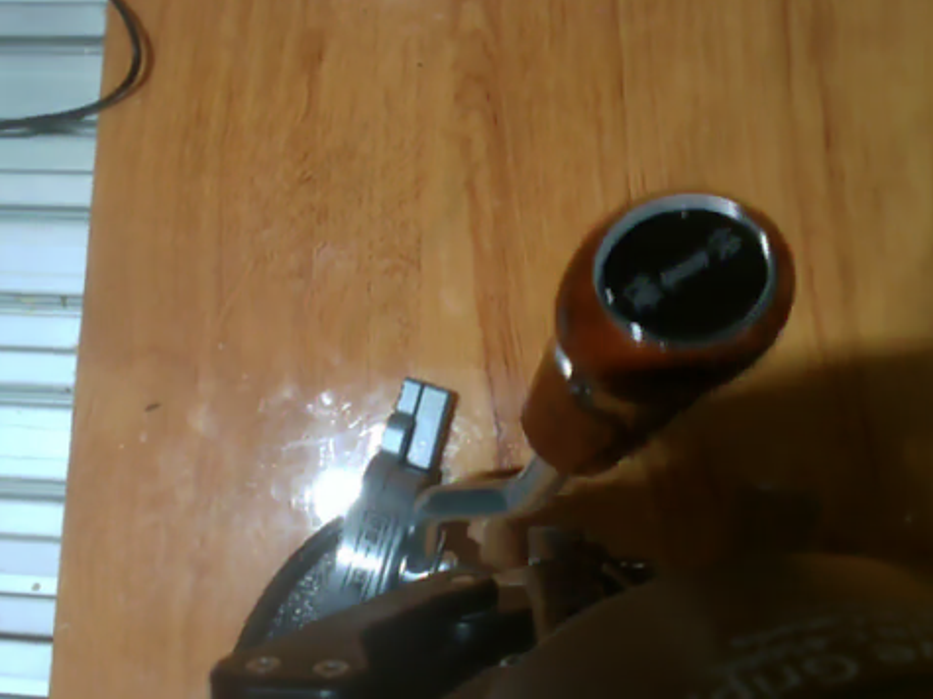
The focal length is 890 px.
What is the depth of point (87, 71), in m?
0.454
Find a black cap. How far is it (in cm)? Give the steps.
Pixel: (684, 260)
Edge pixels: (596, 270), (774, 270)
Size in pixels = 774 - 596 = 178 px
True size ~ 3.2 cm
Depth = focal length * true size / size in pixels = 890 * 3.2 / 178 = 16.0 cm
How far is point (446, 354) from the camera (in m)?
0.420
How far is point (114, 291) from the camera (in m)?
0.435
